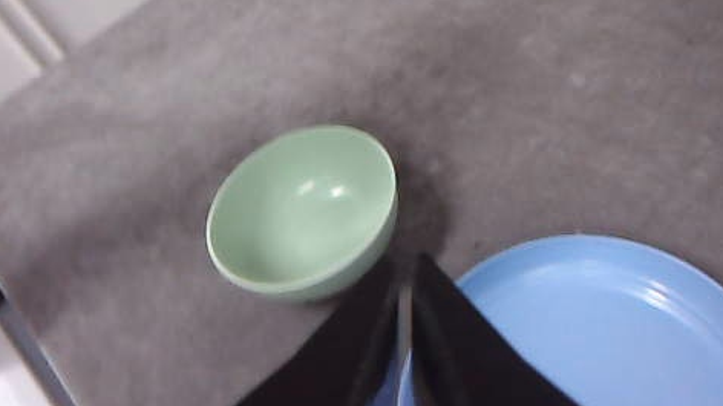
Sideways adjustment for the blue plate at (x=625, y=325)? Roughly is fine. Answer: 13 centimeters right
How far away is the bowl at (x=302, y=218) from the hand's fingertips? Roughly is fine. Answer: 42 centimeters
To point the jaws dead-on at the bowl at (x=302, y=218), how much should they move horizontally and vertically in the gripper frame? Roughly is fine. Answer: 8 centimeters left; 19 centimeters down
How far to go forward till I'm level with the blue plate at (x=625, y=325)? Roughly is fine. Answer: 23 centimeters
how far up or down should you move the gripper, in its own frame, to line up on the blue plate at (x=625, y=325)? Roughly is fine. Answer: 19 centimeters down
